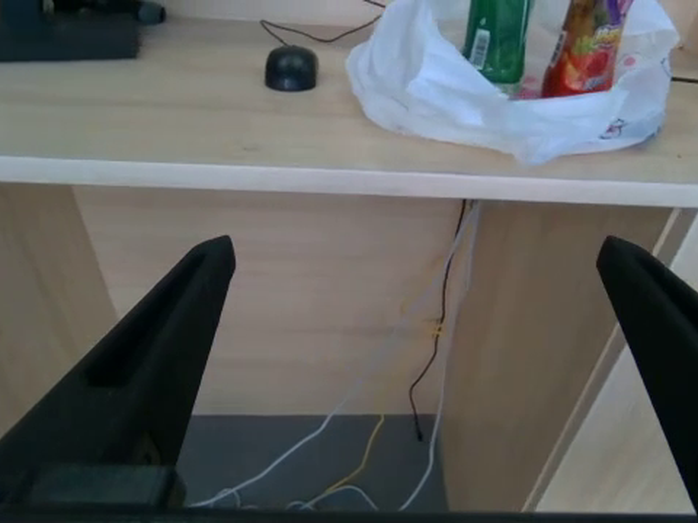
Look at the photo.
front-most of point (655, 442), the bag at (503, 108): bag at (503, 108)
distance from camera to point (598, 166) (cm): 35.2
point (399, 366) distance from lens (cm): 113.2
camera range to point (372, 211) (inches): 34.8
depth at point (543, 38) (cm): 47.3
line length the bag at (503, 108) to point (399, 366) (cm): 91.0
